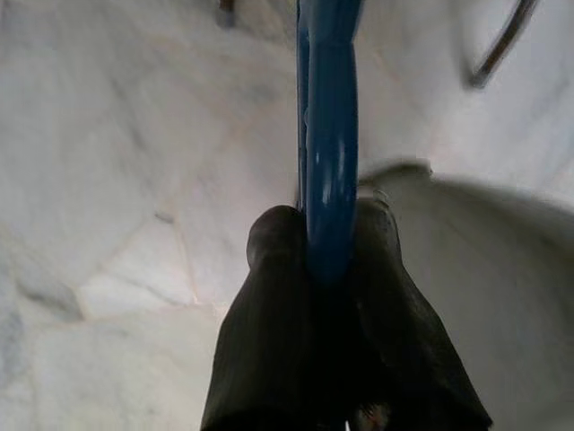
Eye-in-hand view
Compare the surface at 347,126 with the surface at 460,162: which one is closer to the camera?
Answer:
The surface at 347,126.
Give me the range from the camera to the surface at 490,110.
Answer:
57.4cm.
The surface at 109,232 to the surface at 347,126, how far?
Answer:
59.2cm.
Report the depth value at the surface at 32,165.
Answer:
55.4cm.
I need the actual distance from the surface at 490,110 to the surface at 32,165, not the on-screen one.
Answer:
72.1cm.
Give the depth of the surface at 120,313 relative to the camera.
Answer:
61.4cm.
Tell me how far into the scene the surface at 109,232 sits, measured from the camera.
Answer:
57.4cm.
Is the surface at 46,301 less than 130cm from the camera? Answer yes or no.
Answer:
Yes.
